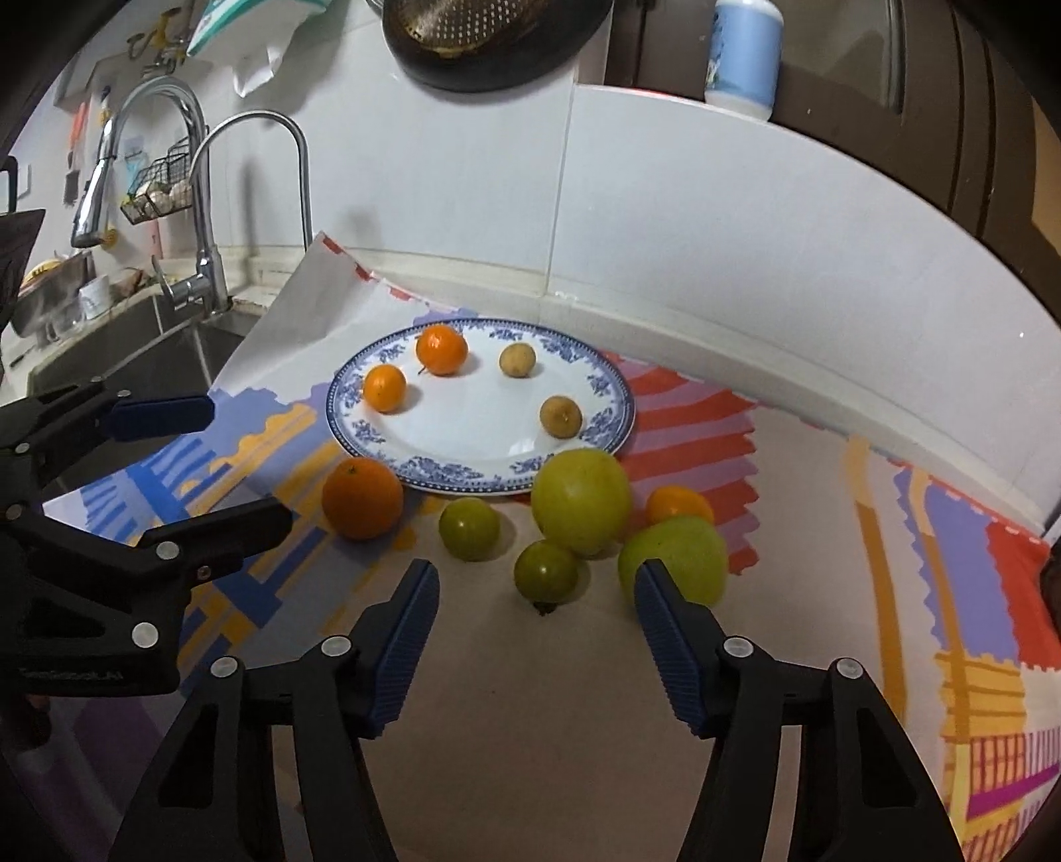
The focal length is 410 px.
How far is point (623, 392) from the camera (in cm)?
29.1
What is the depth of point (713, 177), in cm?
23.8
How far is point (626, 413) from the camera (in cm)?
27.2
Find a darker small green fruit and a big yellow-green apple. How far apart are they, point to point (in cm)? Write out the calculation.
Darker small green fruit: pixel (544, 571), depth ≈ 16.5 cm
Big yellow-green apple: pixel (583, 501), depth ≈ 17.5 cm
Gap in the image plane ≈ 3.3 cm
Depth gap = 17.5 − 16.5 = 1.0 cm
Distance = √(gap in the image plane² + depth gap²) = √(3.3² + 1.0²) = 3.4 cm
